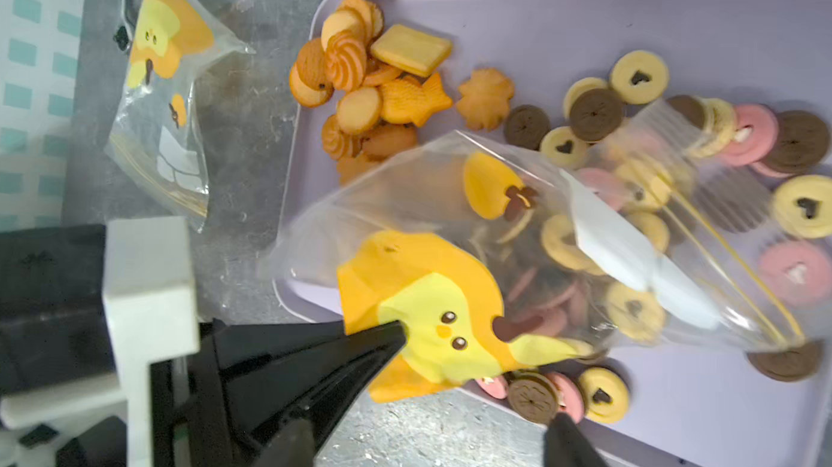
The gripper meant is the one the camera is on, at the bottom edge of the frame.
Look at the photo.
How far to go forward till I'm level with the ziploc bag at pixel column 182, row 38 (centimetres)? A rough figure will do. Spell it out.
Answer: thirty-four centimetres
How should the jaws travel relative to themselves to get to the lilac tray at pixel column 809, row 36 (centimetres)? A rough figure will do. Spell it out.
Answer: right by twenty-one centimetres / up by eight centimetres / forward by seventeen centimetres
How big is the sideways gap from the hand to the ziploc bag at pixel column 182, row 38, and which way (centimetres)? A rough figure will do. Spell it out.
Answer: left by twenty-three centimetres
